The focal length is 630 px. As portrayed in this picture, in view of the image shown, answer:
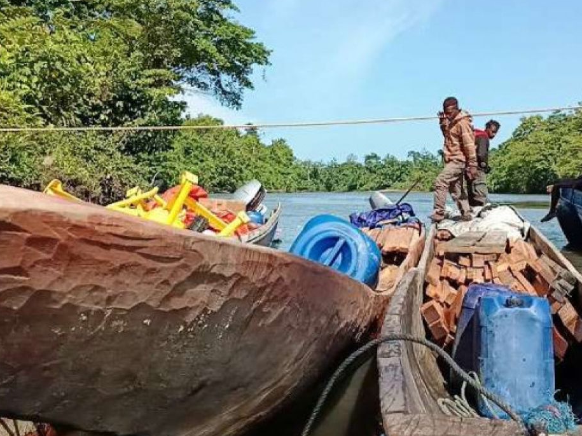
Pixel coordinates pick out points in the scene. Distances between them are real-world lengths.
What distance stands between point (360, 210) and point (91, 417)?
84.2 ft

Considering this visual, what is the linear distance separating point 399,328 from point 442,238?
144 inches

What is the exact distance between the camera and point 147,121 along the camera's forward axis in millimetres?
16620

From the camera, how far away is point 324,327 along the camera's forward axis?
2.82 meters

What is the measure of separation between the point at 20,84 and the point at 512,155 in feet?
114

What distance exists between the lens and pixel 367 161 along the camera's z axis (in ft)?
204

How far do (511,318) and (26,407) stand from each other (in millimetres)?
2458

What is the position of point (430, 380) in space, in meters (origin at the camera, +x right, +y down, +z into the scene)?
(0.82, 0.95, 3.69)

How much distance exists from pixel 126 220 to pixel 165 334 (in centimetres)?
46

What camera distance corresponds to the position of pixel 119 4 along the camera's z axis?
70.8 feet

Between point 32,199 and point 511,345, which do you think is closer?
point 32,199

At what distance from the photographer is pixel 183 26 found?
861 inches

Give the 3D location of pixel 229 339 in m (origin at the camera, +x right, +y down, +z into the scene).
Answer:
(-0.22, 0.44, 2.30)

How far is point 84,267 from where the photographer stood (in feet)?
6.03

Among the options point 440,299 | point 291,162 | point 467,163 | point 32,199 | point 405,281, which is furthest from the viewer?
point 291,162

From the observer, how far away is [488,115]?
8.25 metres

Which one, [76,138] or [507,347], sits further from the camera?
[76,138]

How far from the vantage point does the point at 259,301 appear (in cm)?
231

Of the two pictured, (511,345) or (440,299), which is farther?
(440,299)

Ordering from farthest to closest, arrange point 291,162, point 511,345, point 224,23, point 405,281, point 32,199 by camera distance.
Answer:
point 291,162 > point 224,23 > point 405,281 > point 511,345 > point 32,199

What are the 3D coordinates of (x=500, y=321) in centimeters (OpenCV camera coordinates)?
(115, 57, 343)

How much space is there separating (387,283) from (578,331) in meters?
1.65

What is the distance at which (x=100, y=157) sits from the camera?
14870 millimetres
